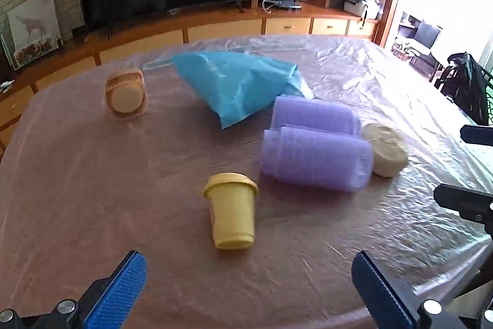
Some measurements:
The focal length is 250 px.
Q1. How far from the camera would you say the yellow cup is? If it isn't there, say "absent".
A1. Roughly 0.141 m.

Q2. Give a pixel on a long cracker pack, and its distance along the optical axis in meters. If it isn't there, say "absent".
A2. absent

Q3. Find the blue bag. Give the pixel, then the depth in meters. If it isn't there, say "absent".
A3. (238, 84), 0.204 m

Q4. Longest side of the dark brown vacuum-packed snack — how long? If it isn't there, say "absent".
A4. absent

